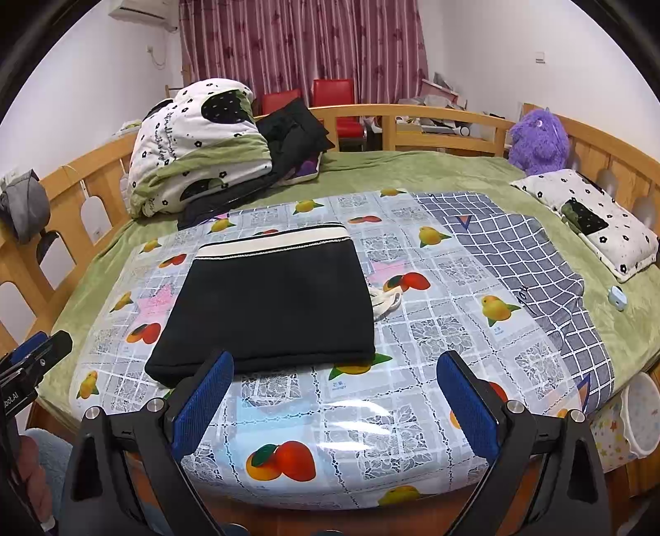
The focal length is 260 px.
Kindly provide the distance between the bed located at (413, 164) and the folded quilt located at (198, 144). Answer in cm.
~82 centimetres
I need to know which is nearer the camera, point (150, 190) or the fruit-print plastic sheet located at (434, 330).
The fruit-print plastic sheet located at (434, 330).
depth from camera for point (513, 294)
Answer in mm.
Its depth is about 374 millimetres.
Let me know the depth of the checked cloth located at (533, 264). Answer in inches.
Approximately 17 inches.
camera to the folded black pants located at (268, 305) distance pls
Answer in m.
About 0.36 metres from the camera.
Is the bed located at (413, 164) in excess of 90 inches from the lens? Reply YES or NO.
NO.
